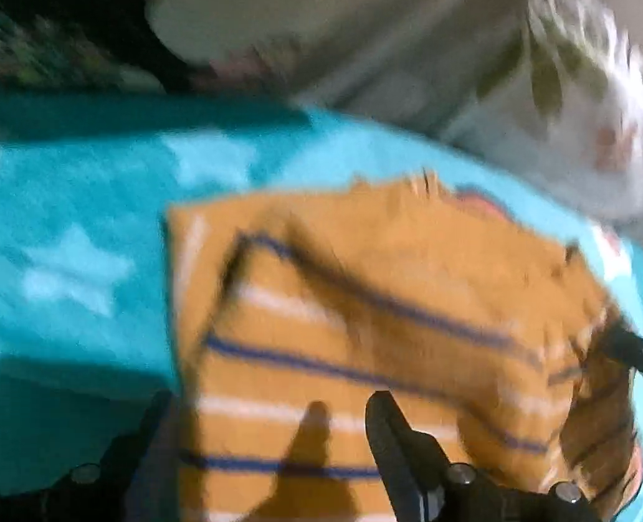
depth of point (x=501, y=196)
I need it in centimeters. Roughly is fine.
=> Around 34 centimeters.
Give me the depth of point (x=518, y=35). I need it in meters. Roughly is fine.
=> Around 0.22 meters.
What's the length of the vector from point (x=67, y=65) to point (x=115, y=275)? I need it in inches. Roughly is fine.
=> Around 5 inches.
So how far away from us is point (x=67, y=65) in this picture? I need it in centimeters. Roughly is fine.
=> Around 15 centimeters.
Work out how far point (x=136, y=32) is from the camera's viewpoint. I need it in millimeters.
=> Around 141 millimeters.
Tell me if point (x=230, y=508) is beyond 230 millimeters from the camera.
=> Nope.
